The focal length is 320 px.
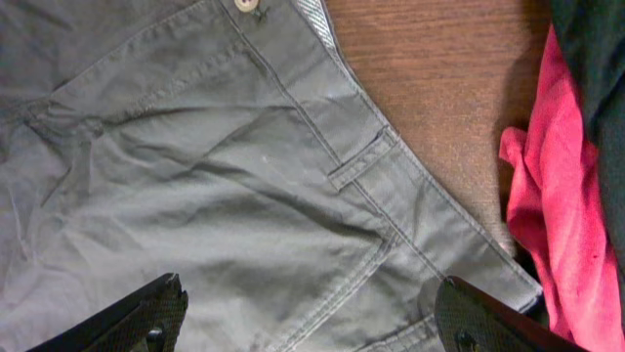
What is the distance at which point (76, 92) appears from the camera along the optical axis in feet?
0.733

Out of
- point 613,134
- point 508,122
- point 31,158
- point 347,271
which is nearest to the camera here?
point 613,134

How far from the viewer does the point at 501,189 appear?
190 millimetres

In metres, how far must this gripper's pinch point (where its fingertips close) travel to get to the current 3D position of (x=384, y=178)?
0.120

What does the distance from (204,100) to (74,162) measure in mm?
114

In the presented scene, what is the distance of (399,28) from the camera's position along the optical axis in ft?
0.610

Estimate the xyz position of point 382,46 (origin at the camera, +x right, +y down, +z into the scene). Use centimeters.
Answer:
(4.3, -7.7, 18.9)

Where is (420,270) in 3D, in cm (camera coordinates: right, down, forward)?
(7.0, 6.0, 19.9)

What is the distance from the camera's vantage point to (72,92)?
0.734ft

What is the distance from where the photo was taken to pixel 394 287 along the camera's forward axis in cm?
19.9

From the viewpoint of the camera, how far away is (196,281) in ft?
0.759

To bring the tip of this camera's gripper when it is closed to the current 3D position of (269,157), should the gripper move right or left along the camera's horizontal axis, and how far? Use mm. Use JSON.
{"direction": "left", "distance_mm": 27}

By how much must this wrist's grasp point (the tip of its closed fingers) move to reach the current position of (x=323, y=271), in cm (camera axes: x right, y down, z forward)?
(1.0, 3.0, 11.9)

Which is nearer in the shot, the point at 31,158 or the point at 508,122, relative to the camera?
the point at 508,122

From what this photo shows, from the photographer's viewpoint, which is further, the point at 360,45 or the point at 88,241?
the point at 88,241

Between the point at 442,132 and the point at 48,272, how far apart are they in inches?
12.32

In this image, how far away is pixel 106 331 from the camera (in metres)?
0.061

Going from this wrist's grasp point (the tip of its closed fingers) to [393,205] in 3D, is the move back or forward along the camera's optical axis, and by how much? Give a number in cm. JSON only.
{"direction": "forward", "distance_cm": 10.7}

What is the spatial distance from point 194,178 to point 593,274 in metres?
0.236

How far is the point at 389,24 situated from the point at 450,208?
0.117 metres

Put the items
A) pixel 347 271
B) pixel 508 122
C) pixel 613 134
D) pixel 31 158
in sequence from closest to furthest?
pixel 613 134 → pixel 508 122 → pixel 347 271 → pixel 31 158

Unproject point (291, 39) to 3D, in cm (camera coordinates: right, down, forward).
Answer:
(-1.1, -8.4, 19.6)

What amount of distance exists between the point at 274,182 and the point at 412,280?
0.353ft

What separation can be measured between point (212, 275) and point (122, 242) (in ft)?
0.242

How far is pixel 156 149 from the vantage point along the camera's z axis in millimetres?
220

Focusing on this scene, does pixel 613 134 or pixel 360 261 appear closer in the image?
pixel 613 134

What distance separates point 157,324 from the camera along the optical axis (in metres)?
0.079
